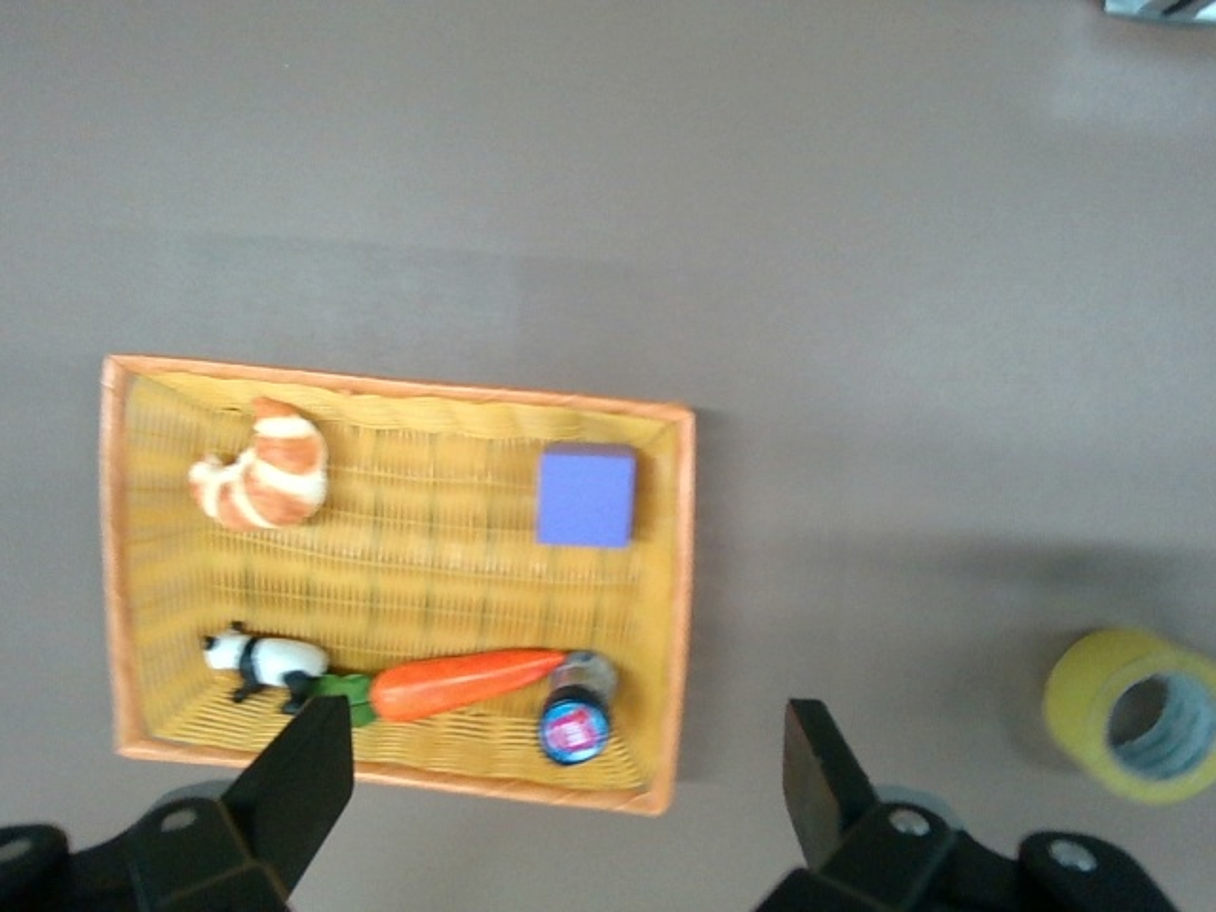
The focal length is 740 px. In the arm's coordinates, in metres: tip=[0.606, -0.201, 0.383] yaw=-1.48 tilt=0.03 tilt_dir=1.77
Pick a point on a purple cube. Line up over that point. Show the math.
Purple cube: pixel (584, 512)
Spot straight below the gripper: (613, 515)
Error right in the image ≈ -0.019 m
Error up in the image ≈ 0.003 m
Image right, in the arm's axes = (cos(yaw), sin(yaw)) = (cos(-1.48), sin(-1.48)) = (0.091, -0.996)
Image up, in the arm's axes = (-sin(yaw), cos(yaw)) = (0.996, 0.091)
Move = error right · image right + error up · image up = -0.019 · (0.091, -0.996) + 0.003 · (0.996, 0.091) = (0.001, 0.019) m
Goal = tip + move = (0.606, -0.201) + (0.001, 0.019) = (0.607, -0.182) m
Distance to move = √(0.001² + 0.019²) = 0.019 m
Already lined up (within 0.02 m)? 0.019 < 0.02, so yes
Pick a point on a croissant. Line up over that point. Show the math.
Croissant: pixel (272, 489)
Spot straight below the gripper: (613, 515)
Error right in the image ≈ -0.233 m
Error up in the image ≈ 0.018 m
Image right, in the arm's axes = (cos(yaw), sin(yaw)) = (cos(-1.48), sin(-1.48)) = (0.091, -0.996)
Image up, in the arm's axes = (-sin(yaw), cos(yaw)) = (0.996, 0.091)
Move = error right · image right + error up · image up = -0.233 · (0.091, -0.996) + 0.018 · (0.996, 0.091) = (-0.003, 0.234) m
Goal = tip + move = (0.606, -0.201) + (-0.003, 0.234) = (0.603, 0.033) m
Distance to move = √((-0.003)² + 0.234²) = 0.234 m
Already lined up (within 0.02 m)? 0.234 ≥ 0.02, so no
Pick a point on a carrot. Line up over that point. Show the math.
Carrot: pixel (420, 688)
Spot straight below the gripper: (613, 515)
Error right in the image ≈ -0.143 m
Error up in the image ≈ -0.131 m
Image right, in the arm's axes = (cos(yaw), sin(yaw)) = (cos(-1.48), sin(-1.48)) = (0.091, -0.996)
Image up, in the arm's axes = (-sin(yaw), cos(yaw)) = (0.996, 0.091)
Move = error right · image right + error up · image up = -0.143 · (0.091, -0.996) + (-0.131) · (0.996, 0.091) = (-0.143, 0.131) m
Goal = tip + move = (0.606, -0.201) + (-0.143, 0.131) = (0.463, -0.070) m
Distance to move = √((-0.143)² + 0.131²) = 0.194 m
Already lined up (within 0.02 m)? 0.194 ≥ 0.02, so no
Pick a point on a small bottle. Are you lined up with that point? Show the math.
Small bottle: pixel (576, 726)
Spot straight below the gripper: (613, 515)
Error right in the image ≈ -0.026 m
Error up in the image ≈ -0.134 m
Image right, in the arm's axes = (cos(yaw), sin(yaw)) = (cos(-1.48), sin(-1.48)) = (0.091, -0.996)
Image up, in the arm's axes = (-sin(yaw), cos(yaw)) = (0.996, 0.091)
Move = error right · image right + error up · image up = -0.026 · (0.091, -0.996) + (-0.134) · (0.996, 0.091) = (-0.136, 0.014) m
Goal = tip + move = (0.606, -0.201) + (-0.136, 0.014) = (0.470, -0.187) m
Distance to move = √((-0.136)² + 0.014²) = 0.137 m
Lined up (within 0.02 m)? 0.137 ≥ 0.02, so no
